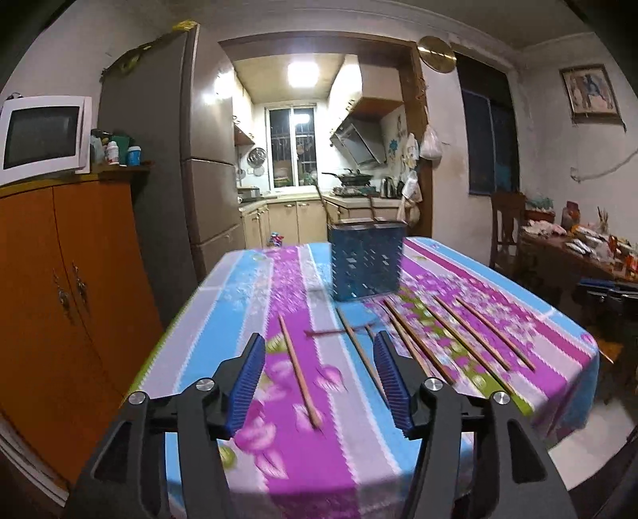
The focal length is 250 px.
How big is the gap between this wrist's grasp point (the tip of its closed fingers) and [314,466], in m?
0.146

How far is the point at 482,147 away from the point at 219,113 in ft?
6.516

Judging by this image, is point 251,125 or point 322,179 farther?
point 322,179

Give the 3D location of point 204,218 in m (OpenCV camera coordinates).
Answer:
(-0.476, -0.222, 0.938)

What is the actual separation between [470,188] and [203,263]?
1.917 meters

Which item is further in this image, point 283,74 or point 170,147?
point 283,74

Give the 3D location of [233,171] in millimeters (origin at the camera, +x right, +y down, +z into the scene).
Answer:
(-489, -582, 1281)

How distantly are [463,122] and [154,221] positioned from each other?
7.012ft

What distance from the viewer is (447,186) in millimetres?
1560

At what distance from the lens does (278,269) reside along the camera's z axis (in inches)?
25.80

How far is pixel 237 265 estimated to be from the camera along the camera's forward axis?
70.8cm

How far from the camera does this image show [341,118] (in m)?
2.278

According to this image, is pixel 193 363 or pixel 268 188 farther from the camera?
pixel 268 188

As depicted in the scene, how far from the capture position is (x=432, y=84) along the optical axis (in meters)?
1.281

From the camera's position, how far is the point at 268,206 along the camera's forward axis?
3230 millimetres

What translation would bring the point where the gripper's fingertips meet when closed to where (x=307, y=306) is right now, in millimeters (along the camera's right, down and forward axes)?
(-20, 29, 326)

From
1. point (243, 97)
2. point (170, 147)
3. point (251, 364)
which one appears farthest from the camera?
point (243, 97)

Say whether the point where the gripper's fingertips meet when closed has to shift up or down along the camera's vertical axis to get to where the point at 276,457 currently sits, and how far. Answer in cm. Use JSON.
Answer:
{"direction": "down", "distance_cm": 13.9}

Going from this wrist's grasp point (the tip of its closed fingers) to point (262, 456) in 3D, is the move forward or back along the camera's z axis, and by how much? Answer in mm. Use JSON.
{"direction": "forward", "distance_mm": 49}

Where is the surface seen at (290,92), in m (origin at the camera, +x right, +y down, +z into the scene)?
(-0.386, -2.504, 2.736)

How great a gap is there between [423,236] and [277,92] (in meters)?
2.780

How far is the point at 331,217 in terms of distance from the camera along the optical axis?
8.659 feet

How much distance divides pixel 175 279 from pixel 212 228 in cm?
28.0

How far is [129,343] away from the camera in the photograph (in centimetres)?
68.2

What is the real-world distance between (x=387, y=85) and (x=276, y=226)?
231.7cm

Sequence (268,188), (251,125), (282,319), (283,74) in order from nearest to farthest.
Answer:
(282,319), (283,74), (251,125), (268,188)

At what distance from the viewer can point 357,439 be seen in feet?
0.644
